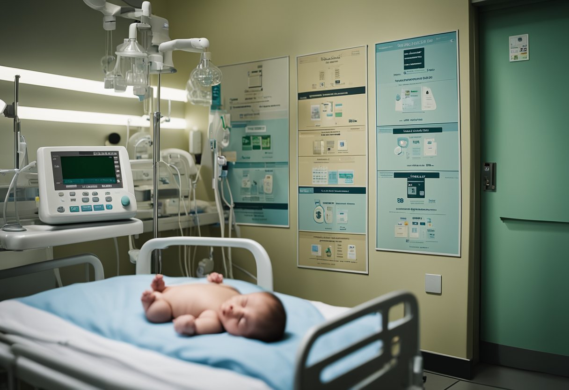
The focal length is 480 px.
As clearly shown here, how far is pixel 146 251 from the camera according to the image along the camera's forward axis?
6.70 feet

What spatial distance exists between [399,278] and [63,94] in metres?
2.37

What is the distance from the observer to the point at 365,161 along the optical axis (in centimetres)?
294

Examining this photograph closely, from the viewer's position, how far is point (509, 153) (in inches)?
107

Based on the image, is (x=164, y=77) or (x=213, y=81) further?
(x=164, y=77)

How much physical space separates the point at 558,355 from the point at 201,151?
2.73 metres

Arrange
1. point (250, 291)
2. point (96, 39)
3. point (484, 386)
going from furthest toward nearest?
point (96, 39)
point (484, 386)
point (250, 291)

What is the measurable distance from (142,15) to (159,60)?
229 millimetres

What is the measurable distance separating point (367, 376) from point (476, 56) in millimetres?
2157

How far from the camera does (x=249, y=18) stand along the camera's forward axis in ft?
11.2

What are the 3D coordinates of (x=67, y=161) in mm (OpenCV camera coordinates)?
(-960, -150, 2104)

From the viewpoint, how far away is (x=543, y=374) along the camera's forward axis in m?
2.64

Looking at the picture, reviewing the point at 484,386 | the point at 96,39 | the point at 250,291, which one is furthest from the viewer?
the point at 96,39

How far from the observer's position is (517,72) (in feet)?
8.81

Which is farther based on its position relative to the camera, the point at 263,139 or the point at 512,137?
the point at 263,139

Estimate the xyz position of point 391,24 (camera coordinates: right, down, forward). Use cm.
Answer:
(64, -101, 282)

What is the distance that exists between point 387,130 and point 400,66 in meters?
0.37

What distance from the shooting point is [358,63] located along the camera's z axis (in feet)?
9.64

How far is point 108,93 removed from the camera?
3.29 metres

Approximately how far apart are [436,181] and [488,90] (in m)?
0.62

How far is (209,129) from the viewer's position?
3178 mm

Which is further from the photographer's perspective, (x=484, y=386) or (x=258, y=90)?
(x=258, y=90)

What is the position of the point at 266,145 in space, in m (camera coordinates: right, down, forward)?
(-0.13, -0.35, 3.36)
